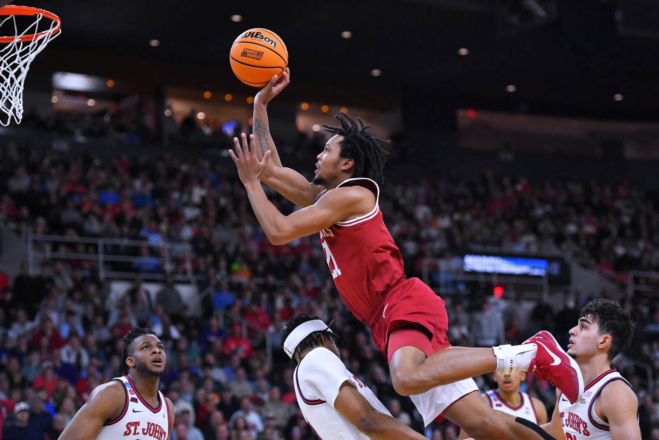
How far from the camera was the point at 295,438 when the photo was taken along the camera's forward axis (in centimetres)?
1152

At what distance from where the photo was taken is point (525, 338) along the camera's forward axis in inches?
651

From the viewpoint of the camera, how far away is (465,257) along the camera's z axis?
62.0ft

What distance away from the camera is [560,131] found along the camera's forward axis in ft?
97.5

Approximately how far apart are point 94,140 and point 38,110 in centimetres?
238

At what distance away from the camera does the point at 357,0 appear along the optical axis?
18.7 m

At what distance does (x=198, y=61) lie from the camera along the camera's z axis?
2339 centimetres

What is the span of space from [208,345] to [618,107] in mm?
20813

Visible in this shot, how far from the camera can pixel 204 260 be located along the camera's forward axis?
15.8 meters

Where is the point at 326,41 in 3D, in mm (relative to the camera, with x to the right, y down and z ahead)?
(-82, -4729, 21641)

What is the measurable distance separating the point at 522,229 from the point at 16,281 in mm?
13505

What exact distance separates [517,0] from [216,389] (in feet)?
33.3

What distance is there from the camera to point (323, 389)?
4691 mm

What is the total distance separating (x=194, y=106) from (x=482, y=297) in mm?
11658

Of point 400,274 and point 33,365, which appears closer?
point 400,274

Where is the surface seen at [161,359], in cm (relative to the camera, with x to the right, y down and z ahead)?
(-124, 103, 602)

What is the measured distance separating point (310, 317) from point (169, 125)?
1870 cm

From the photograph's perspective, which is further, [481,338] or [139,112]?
[139,112]

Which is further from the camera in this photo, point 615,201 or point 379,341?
point 615,201

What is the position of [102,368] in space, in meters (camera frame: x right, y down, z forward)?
(-3.23, 2.12, 11.59)

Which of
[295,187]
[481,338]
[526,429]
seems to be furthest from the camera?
[481,338]

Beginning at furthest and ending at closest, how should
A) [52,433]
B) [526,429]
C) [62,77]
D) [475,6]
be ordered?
[62,77] > [475,6] > [52,433] > [526,429]

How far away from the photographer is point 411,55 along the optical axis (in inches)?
898
